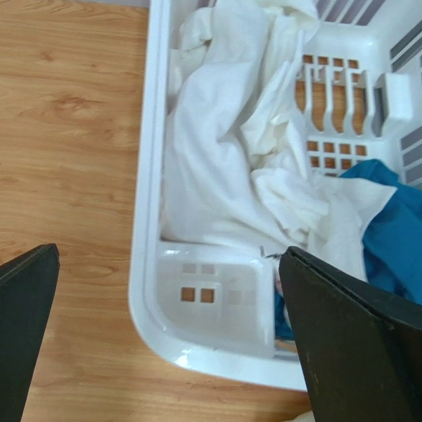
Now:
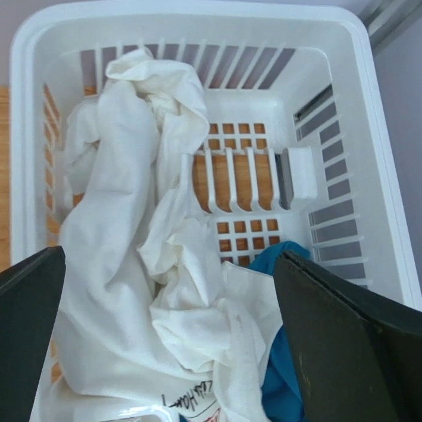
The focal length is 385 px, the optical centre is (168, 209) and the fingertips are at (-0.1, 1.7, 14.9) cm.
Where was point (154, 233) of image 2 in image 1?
[264, 104]
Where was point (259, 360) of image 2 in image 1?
[357, 228]
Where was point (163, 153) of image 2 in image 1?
[273, 47]
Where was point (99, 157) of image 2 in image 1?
[213, 45]
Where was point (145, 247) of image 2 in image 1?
[251, 120]
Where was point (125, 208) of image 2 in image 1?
[242, 74]
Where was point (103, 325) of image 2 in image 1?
[212, 173]
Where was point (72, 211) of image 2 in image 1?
[194, 73]
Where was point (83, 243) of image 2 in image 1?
[201, 99]
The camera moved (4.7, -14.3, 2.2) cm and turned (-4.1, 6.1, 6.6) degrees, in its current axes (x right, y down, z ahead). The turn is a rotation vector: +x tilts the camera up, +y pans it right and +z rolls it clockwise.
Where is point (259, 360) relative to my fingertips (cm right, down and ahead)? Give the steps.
Match in image 1: (357, 228)
Lens distortion: small
Without the rotation = (357, 228) rotated by (4.1, -6.1, -6.6) degrees = (308, 182)
Parallax in y = 182 - 360 = -178 px
Pixels from centre = 182 - 209 = -27 px
Depth = (focal length * move down - pixels from centre * move ahead) / parallax = (385 * (-14.3) - (-27) * 2.2) / (-178) = (-5505.5 - (-59.4)) / (-178) = -5446.1 / (-178) = 30.6 cm
Right of the camera = (x - centre x) * depth / focal length = (259 - 168) * 30.6 / 385 = 7.2 cm
Down from the camera = (y - centre y) * depth / focal length = (360 - 209) * 30.6 / 385 = 12.0 cm
Offset = (right, down, depth) - fingertips = (7.2, 12.0, 30.6) - (-0.1, 1.7, 14.9) = (7.3, 10.3, 15.7) cm
Is that point where the fingertips would close? no
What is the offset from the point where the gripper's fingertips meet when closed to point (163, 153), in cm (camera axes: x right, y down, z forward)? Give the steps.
Match in image 1: (273, 47)
Lens distortion: small
Without the rotation = (273, 47) rotated by (4.1, -6.1, -6.6) degrees = (212, 8)
Parallax in y = 8 - 153 = -145 px
Pixels from centre = 8 - 209 = -201 px
Depth = (focal length * move down - pixels from centre * move ahead) / parallax = (385 * (-14.3) - (-201) * 2.2) / (-145) = (-5505.5 - (-442.2)) / (-145) = -5063.3 / (-145) = 34.9 cm
Right of the camera = (x - centre x) * depth / focal length = (163 - 168) * 34.9 / 385 = -0.5 cm
Down from the camera = (y - centre y) * depth / focal length = (153 - 209) * 34.9 / 385 = -5.1 cm
Offset = (right, down, depth) - fingertips = (-0.5, -5.1, 34.9) - (-0.1, 1.7, 14.9) = (-0.4, -6.8, 20.0) cm
Is that point where the fingertips would close? no
